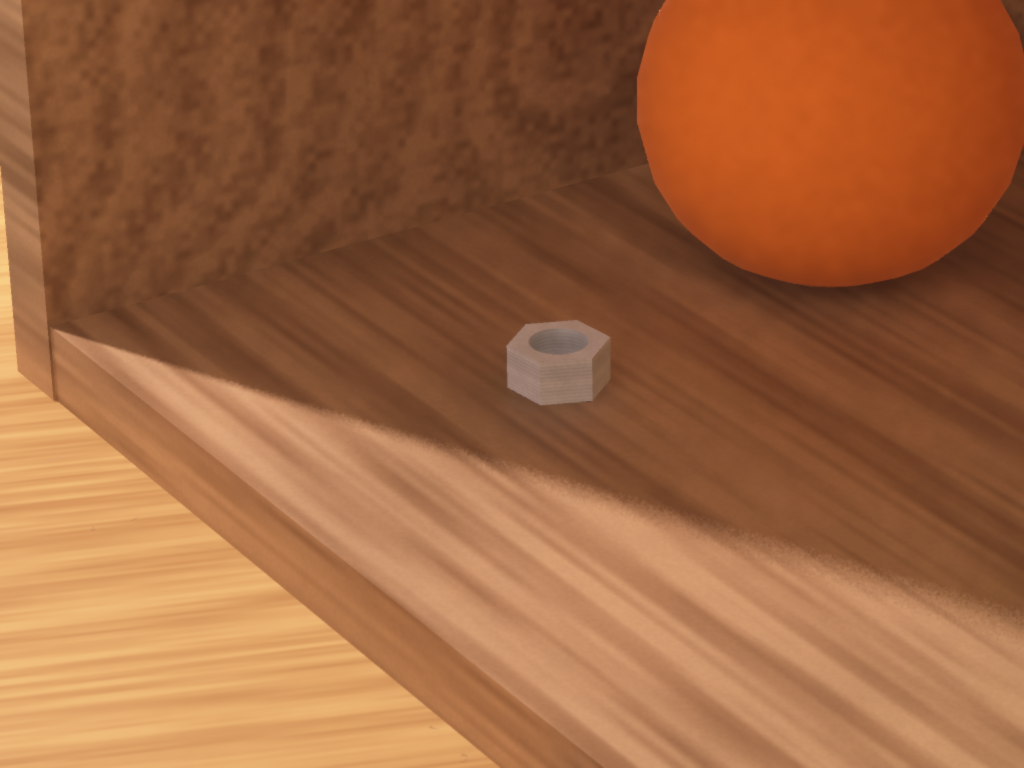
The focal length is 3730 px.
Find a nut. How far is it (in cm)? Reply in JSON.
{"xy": [558, 362], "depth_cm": 65.0}
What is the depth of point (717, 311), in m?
0.687
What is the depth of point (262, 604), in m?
0.623
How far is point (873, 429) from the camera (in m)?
0.643
